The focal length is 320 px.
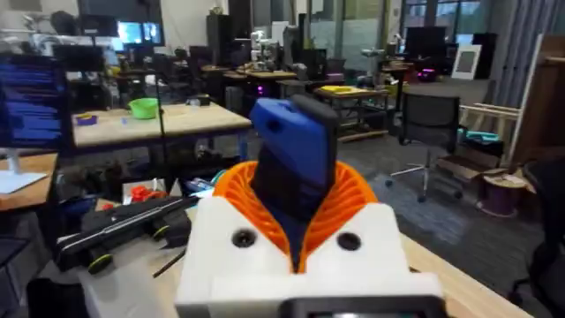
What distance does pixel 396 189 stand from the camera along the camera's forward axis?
260.5 cm

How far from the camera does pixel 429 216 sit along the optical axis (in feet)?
7.258

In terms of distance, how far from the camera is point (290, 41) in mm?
3683

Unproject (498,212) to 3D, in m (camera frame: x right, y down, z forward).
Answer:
(1.470, 0.403, 2.235)

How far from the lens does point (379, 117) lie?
12.842 feet

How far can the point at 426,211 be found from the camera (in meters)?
2.290

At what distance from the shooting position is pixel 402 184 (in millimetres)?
2697

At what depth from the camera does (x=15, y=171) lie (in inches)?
40.85

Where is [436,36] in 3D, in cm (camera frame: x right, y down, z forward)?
(200.4, -157.4, 430.5)

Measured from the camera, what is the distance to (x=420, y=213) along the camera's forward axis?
7.422 ft

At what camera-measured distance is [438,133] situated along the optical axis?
220.1 cm

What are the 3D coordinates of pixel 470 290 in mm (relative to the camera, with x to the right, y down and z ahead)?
(356, 263, 624)
